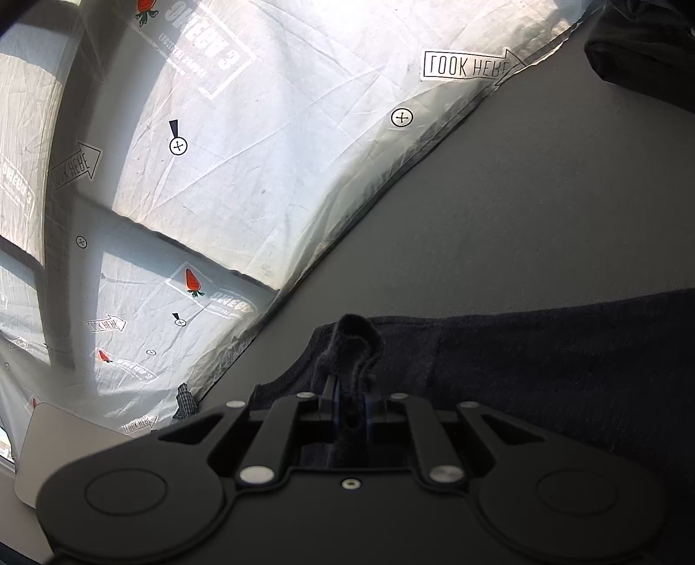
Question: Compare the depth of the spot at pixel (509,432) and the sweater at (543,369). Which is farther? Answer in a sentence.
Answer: The sweater at (543,369) is further away.

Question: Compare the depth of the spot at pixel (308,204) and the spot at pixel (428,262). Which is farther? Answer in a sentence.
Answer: The spot at pixel (308,204) is further away.

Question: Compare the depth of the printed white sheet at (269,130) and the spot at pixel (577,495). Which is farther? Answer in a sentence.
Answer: The printed white sheet at (269,130) is further away.

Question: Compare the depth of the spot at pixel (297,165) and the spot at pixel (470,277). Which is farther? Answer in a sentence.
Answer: The spot at pixel (297,165) is further away.

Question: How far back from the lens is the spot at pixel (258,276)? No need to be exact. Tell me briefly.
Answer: About 55cm from the camera.

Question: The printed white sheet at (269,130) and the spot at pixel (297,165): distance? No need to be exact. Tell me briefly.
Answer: Around 7cm.

